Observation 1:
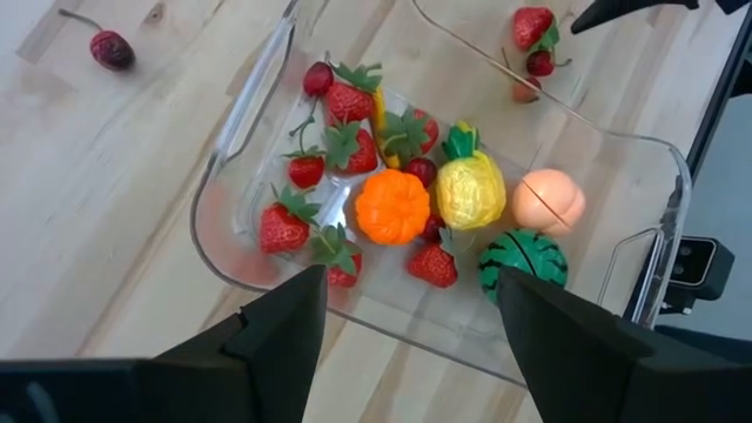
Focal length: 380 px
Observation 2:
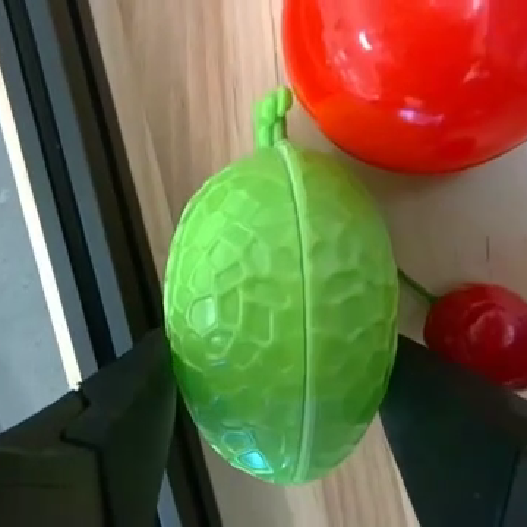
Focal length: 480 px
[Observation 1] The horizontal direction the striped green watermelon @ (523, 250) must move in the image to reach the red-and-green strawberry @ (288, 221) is left.
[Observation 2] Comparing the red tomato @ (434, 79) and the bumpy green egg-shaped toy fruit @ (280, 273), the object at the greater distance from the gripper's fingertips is the red tomato.
